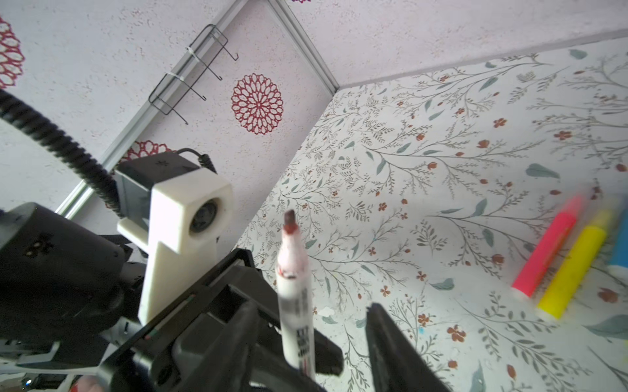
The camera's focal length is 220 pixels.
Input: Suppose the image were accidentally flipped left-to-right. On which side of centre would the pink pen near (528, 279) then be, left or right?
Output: left
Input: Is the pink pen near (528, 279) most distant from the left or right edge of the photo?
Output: left
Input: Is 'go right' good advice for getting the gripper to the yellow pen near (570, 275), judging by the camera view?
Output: yes
